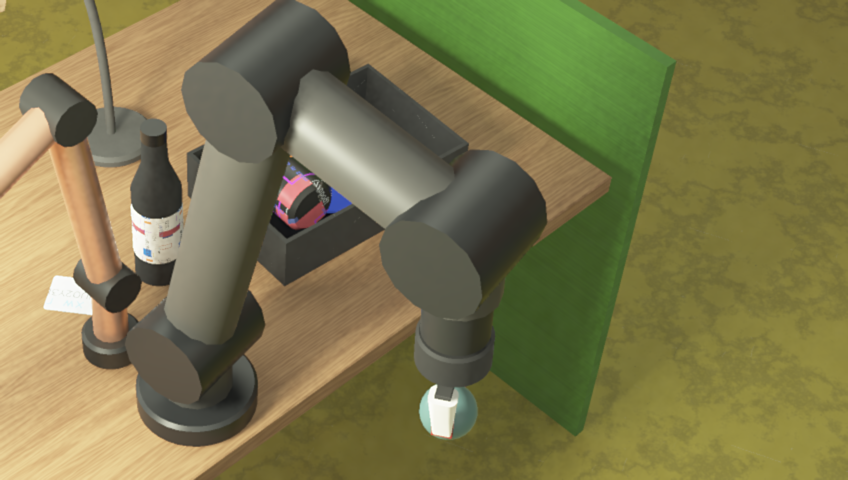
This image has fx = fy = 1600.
farther from camera: the point at <471, 104> or the bottle located at <156, 207>?
Answer: The point at <471, 104>.
Quick one: depth of the point at <188, 154>?
Answer: Around 200cm.
How far is the point at <366, 319> from where the picture was taken?
Answer: Around 193cm.
Based on this photo, what's the distance between the point at <641, 93> and the bottle located at <156, 207>?
Answer: Around 67cm.
